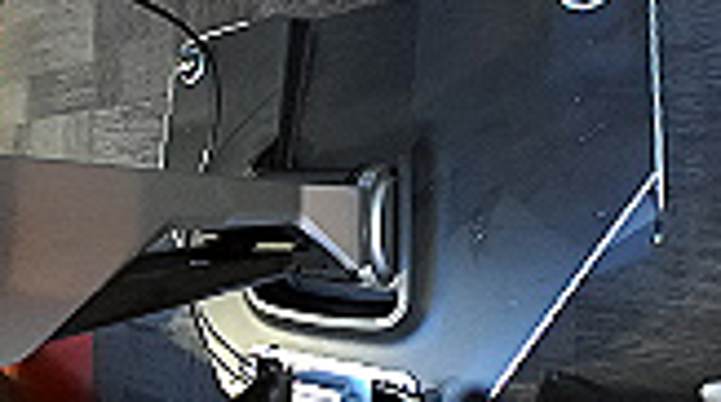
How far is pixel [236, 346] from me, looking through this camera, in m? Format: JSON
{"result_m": 0.508}
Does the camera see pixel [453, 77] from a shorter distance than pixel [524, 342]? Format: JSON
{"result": false}
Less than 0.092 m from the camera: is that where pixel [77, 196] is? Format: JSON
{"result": false}
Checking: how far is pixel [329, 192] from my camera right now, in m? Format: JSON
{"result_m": 0.315}
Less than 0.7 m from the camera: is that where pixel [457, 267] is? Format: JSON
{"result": true}
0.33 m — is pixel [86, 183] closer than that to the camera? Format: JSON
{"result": true}
